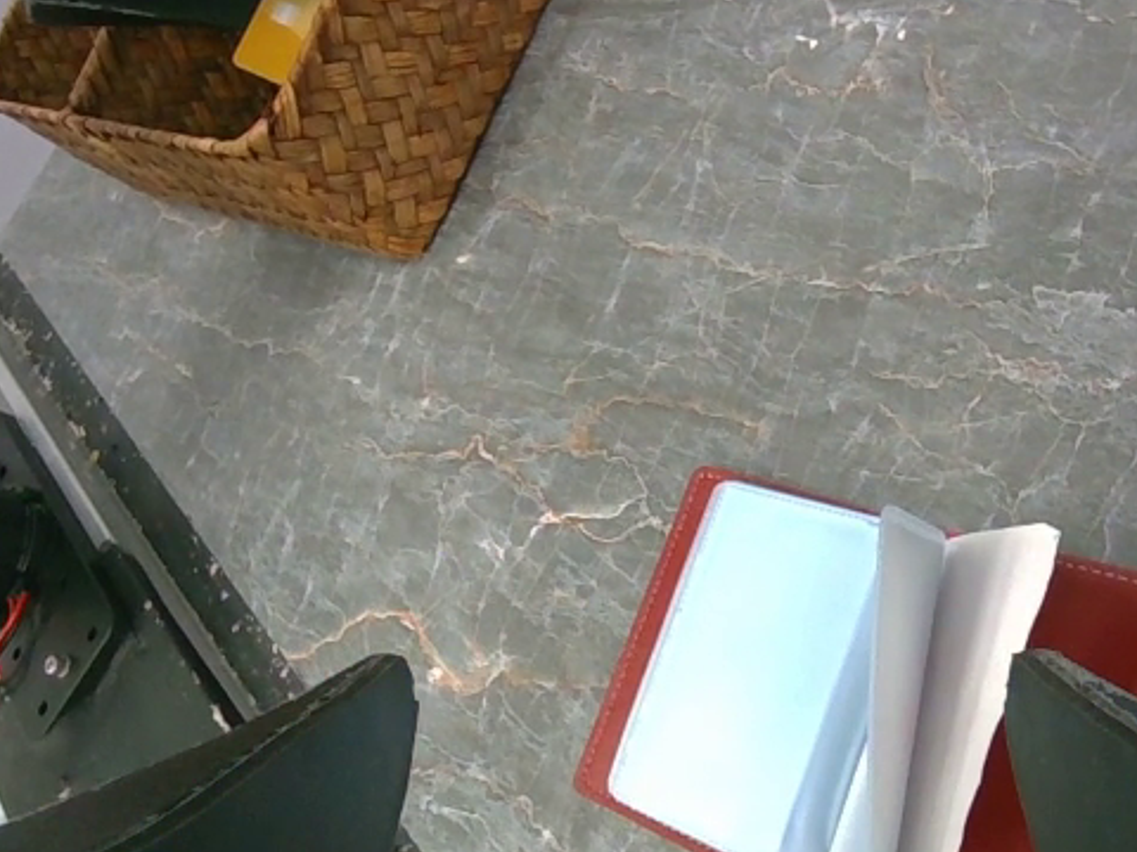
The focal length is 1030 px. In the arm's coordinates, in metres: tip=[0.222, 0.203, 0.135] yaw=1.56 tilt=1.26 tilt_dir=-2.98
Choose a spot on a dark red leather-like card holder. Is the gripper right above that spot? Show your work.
Dark red leather-like card holder: at (1116, 635)
Spot straight below the gripper: (951, 767)
Offset right in the image ≈ 0.045 m
Offset up in the image ≈ 0.024 m
Image right, in the arm's axes = (cos(yaw), sin(yaw)) = (cos(1.56), sin(1.56)) = (0.011, 1.000)
Image up, in the arm's axes = (-sin(yaw), cos(yaw)) = (-1.000, 0.011)
Move = offset right * image right + offset up * image up = 0.045 * (0.011, 1.000) + 0.024 * (-1.000, 0.011) = (-0.024, 0.045) m
Target = tip + move = (0.222, 0.203) + (-0.024, 0.045) = (0.198, 0.248) m
Distance to move = sqrt((-0.024)^2 + 0.045^2) = 0.051 m
Lined up (within 0.02 m)? 0.051 >= 0.02, so no
